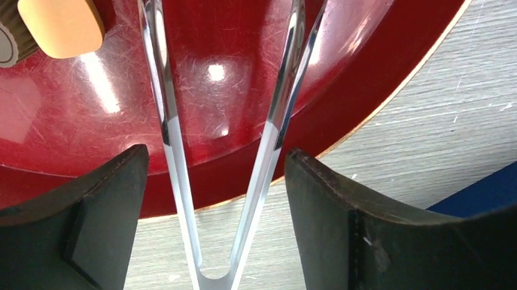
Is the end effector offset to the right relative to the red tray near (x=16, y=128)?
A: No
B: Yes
B: Yes

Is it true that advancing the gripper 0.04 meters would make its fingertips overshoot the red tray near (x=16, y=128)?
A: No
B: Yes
B: Yes

